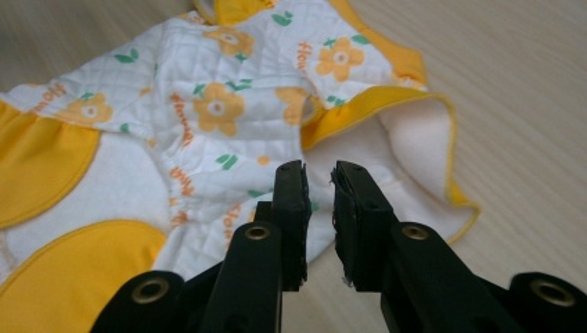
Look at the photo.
Between the spot at pixel [169, 249] and the spot at pixel [402, 229], which is further from where the shot was taken? -> spot at pixel [169, 249]
how far away is the spot at pixel [360, 240] from the camera in this shot
I need it in metres. Digits only. -> 0.072
Can you tell how far the spot at pixel [328, 101] is from the camera, in metres? Digits only. -> 0.187
Please report the distance between the lens and the spot at pixel [305, 120]. I need it in metres. Digits only. -> 0.157
